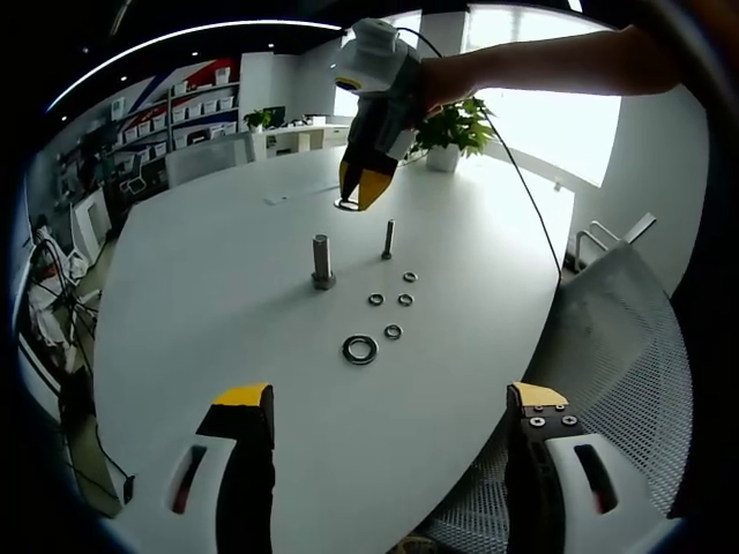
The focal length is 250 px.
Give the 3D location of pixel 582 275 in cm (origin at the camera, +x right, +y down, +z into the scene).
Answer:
(34.1, -1.1, 31.6)

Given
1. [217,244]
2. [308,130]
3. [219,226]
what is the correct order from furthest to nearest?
[308,130] > [219,226] > [217,244]

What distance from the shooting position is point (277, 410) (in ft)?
0.572

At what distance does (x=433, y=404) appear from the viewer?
0.642 feet

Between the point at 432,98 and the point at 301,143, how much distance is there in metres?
3.211

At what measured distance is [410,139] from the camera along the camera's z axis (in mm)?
204

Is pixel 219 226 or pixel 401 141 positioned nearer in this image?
pixel 401 141

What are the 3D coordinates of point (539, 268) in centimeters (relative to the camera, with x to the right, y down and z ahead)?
(30.0, -2.5, 40.0)

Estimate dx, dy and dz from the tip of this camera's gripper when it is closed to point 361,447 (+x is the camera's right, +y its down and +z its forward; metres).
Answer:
(-0.021, 0.073, 0.045)

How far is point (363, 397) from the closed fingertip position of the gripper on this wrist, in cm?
9.4

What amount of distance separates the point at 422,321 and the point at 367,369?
8.9cm

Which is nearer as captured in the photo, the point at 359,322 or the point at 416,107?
the point at 416,107

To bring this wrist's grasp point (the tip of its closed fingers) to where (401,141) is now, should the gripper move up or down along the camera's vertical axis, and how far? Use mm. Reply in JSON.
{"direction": "up", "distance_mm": 191}

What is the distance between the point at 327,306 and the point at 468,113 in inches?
36.64

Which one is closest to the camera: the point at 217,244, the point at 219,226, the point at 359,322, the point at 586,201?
the point at 359,322

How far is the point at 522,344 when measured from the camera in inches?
10.06

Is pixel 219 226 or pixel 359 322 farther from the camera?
pixel 219 226

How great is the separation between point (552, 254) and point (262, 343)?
0.575m

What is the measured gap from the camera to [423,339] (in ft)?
0.834

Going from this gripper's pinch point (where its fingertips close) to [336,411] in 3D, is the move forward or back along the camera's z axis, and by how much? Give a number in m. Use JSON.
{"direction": "forward", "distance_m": 0.068}

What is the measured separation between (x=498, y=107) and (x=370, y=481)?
2.921 metres

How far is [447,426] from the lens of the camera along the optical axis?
179 millimetres

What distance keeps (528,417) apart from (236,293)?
32.3 centimetres

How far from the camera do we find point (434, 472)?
14.6 cm

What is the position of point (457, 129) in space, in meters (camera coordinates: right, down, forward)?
(0.288, -0.589, 0.785)

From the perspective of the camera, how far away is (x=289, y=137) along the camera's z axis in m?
2.762

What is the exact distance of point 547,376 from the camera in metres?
0.219
